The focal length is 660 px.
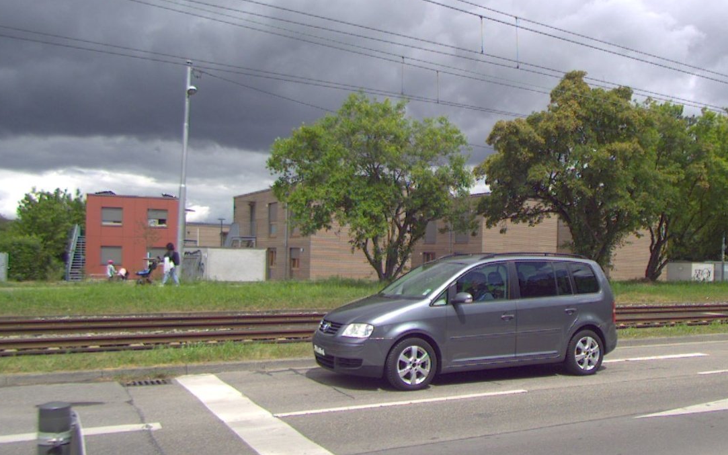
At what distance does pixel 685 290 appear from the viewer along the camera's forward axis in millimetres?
25249

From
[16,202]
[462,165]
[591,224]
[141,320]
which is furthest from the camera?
[16,202]

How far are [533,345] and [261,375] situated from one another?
356cm

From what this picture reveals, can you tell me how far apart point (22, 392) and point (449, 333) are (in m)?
4.91

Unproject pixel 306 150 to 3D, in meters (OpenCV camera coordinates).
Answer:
(-1.85, -2.46, 22.66)

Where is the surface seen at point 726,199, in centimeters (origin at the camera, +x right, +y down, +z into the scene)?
(1685, -127, 2923)

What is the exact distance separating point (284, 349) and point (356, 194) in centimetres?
1319

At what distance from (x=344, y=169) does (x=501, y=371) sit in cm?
1459

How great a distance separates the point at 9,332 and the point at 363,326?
8.86m

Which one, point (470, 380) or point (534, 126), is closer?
point (470, 380)

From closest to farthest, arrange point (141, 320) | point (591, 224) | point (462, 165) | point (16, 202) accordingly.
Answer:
point (141, 320) < point (462, 165) < point (591, 224) < point (16, 202)

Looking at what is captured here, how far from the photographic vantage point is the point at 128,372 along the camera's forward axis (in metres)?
8.74

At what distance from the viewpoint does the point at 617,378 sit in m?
8.13

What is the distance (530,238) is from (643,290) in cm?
2160

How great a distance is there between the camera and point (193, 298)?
18.2m

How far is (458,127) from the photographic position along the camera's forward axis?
24.4 metres

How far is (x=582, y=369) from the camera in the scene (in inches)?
346

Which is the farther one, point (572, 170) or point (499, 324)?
point (572, 170)

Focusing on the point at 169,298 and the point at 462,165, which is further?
the point at 462,165

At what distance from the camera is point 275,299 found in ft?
61.1

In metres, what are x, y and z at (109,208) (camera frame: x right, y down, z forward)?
(-19.31, -1.36, 53.40)

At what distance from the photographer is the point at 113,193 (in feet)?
175

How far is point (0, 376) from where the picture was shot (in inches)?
324
